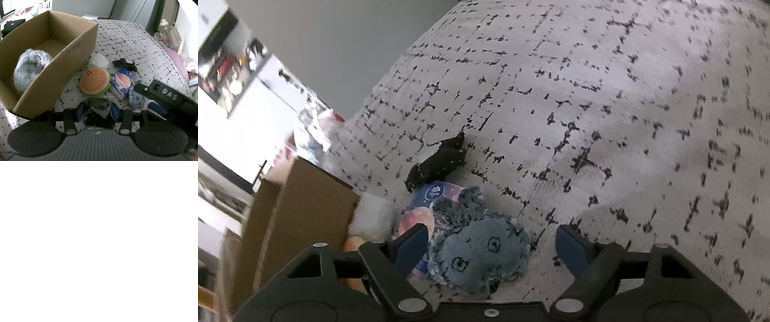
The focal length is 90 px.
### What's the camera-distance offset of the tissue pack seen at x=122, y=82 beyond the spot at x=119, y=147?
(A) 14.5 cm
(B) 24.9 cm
(A) 14.5 cm

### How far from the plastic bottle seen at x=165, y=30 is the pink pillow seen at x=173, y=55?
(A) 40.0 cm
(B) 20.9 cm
(B) 20.9 cm

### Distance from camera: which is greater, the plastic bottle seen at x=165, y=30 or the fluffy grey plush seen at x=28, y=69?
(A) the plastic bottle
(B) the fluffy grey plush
(A) the plastic bottle

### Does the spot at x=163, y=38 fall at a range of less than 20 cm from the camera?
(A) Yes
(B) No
(B) No

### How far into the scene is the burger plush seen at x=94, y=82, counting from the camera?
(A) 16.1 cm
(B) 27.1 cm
(A) 16.1 cm

